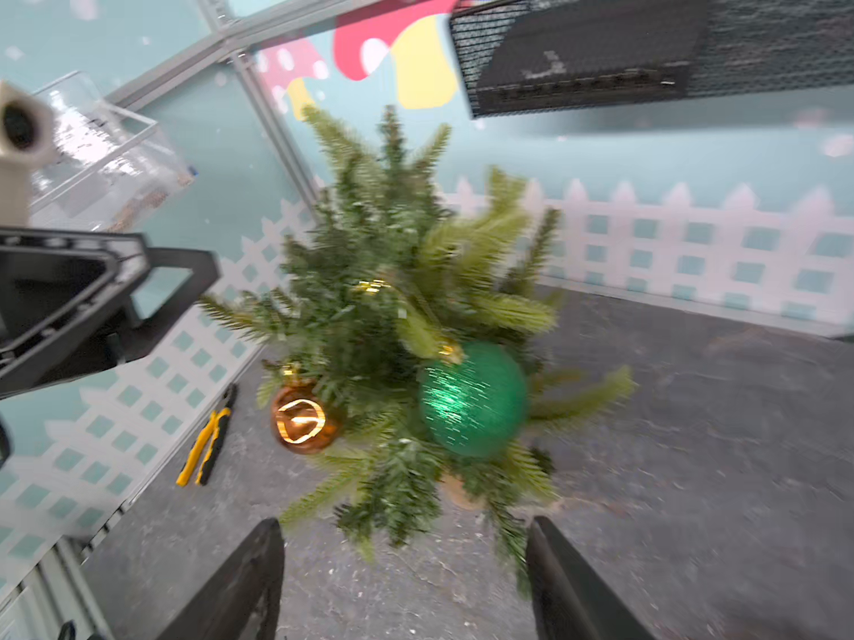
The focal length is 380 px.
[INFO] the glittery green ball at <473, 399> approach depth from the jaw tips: 9.4 centimeters.
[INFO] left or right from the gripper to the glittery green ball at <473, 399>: Right.
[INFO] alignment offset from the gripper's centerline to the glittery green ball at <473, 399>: 3.2 centimeters to the right and 2.6 centimeters down.
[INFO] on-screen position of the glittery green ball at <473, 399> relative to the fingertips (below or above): Above.
